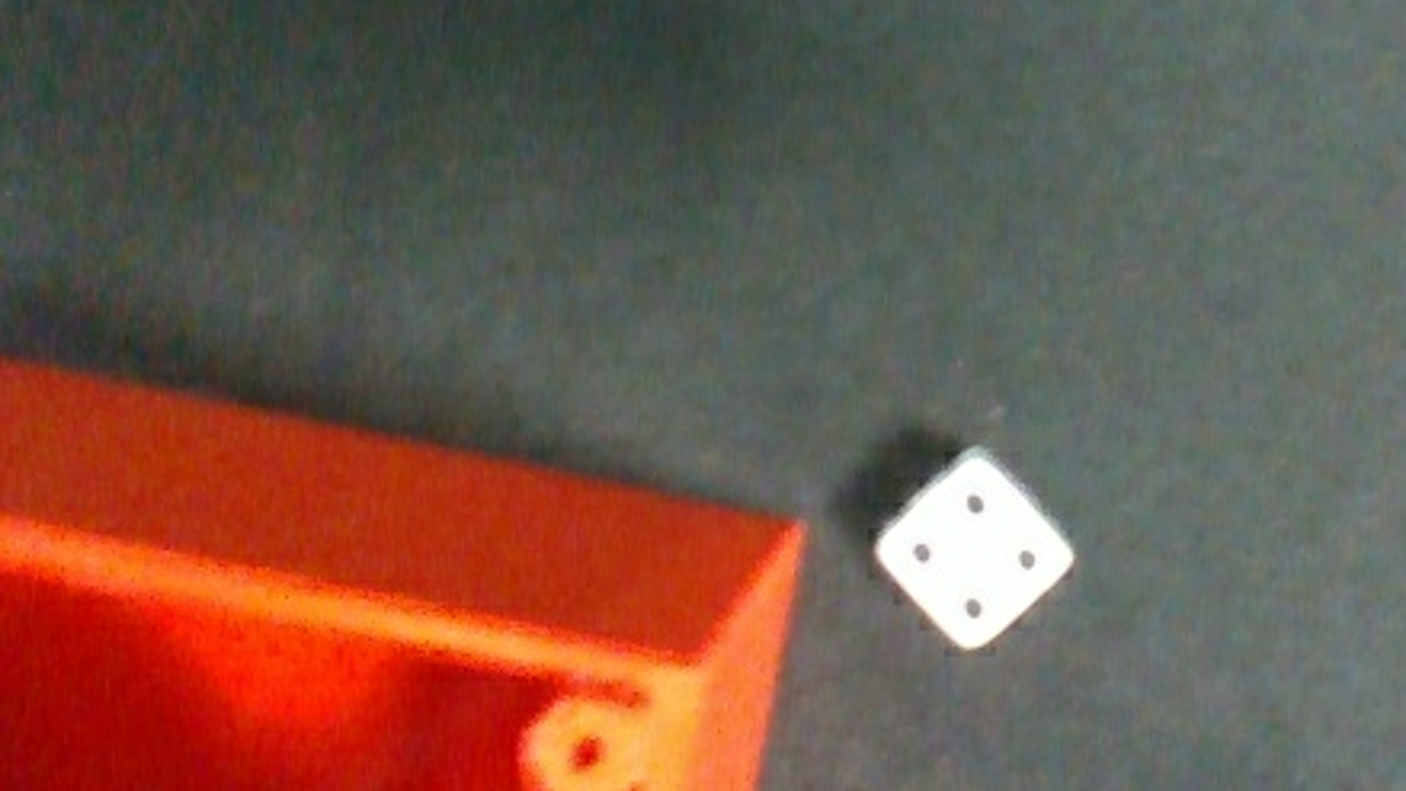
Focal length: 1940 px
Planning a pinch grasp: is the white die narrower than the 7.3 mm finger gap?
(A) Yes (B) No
B
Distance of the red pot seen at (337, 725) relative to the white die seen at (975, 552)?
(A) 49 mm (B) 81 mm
B
